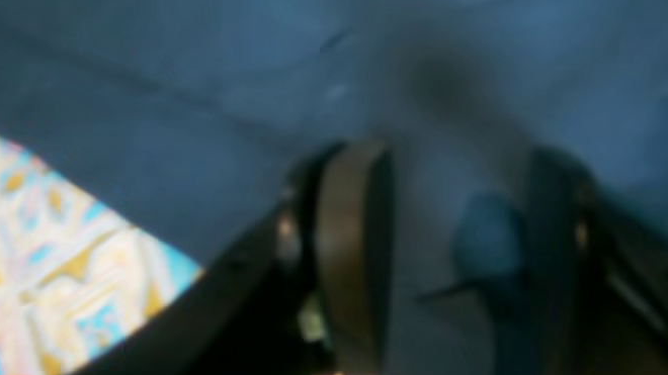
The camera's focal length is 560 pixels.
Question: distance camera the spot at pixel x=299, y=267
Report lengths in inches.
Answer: 3.5 in

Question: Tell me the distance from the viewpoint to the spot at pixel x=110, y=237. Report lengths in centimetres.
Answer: 26.5 cm

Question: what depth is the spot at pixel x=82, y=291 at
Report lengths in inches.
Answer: 10.7 in

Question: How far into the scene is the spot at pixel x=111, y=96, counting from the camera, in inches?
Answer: 9.6 in

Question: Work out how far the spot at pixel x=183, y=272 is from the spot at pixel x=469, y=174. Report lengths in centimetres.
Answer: 13.3 cm

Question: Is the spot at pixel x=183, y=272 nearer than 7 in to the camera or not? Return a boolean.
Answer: false

